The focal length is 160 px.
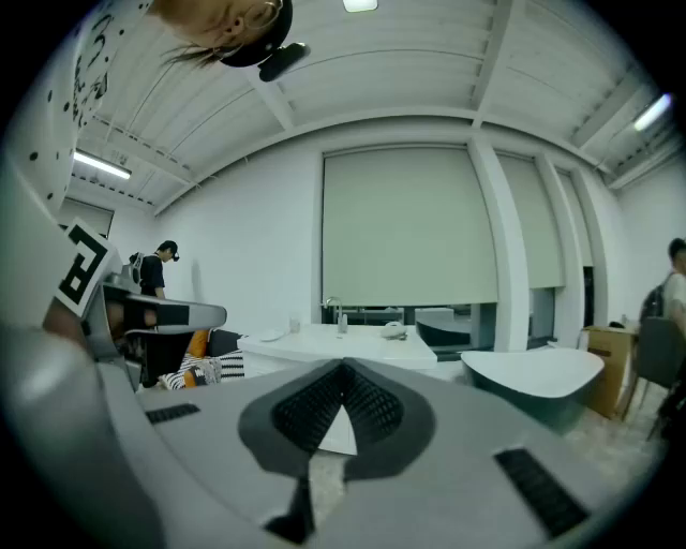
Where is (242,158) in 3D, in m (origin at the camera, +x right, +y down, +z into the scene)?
(-1.319, -1.530, 1.603)

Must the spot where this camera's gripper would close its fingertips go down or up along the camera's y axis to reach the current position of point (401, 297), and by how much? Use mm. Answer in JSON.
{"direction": "down", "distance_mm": 115}

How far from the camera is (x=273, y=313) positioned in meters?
1.28

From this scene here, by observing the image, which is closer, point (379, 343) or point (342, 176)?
point (379, 343)

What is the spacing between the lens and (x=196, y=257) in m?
1.59

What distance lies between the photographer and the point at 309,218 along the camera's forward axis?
1288 millimetres

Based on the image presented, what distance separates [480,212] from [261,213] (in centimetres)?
204.6

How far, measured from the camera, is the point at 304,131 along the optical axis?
1.30 m

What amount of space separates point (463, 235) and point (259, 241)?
1801mm

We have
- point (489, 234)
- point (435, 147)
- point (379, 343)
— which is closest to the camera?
point (379, 343)

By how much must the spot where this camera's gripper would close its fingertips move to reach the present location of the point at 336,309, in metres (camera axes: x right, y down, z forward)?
(-0.099, 0.335, 1.778)

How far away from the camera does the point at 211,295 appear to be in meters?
1.47

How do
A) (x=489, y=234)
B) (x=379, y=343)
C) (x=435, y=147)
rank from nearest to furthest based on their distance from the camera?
(x=379, y=343)
(x=489, y=234)
(x=435, y=147)

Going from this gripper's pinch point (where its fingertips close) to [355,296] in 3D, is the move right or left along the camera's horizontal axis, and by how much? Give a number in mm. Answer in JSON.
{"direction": "right", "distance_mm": 92}

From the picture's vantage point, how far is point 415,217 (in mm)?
1269

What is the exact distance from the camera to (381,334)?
1003 mm

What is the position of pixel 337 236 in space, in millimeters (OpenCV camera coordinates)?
(-70, -355, 1403)

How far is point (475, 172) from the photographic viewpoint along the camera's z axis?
3.826 feet

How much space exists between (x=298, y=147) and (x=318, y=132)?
27.8 cm

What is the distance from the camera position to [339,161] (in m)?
1.47

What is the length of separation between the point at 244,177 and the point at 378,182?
1.52 meters

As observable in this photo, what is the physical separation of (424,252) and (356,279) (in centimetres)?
60.8

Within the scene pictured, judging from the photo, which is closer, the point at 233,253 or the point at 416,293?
the point at 416,293

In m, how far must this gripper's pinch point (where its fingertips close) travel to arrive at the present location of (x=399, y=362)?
0.61

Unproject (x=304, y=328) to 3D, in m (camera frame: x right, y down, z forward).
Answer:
(-0.300, 0.391, 1.162)

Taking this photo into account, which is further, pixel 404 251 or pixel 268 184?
pixel 268 184

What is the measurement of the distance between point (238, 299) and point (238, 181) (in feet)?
4.54
